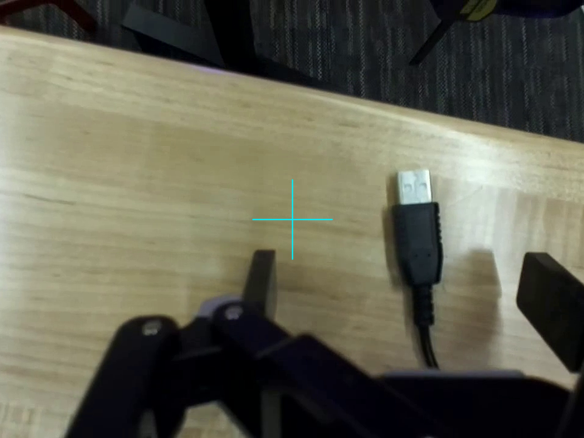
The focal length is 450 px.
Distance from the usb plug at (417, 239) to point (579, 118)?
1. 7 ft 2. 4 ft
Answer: 2
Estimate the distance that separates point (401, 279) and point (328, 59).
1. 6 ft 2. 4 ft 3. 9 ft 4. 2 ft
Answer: 2
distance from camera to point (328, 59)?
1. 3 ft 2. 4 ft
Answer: 2
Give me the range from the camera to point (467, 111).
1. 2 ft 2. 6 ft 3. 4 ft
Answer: 3
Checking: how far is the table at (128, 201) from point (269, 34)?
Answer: 4 ft
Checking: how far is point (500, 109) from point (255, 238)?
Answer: 4 ft
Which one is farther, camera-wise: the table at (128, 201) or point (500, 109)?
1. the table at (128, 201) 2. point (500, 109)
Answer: 2
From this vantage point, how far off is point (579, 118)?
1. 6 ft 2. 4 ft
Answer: 2
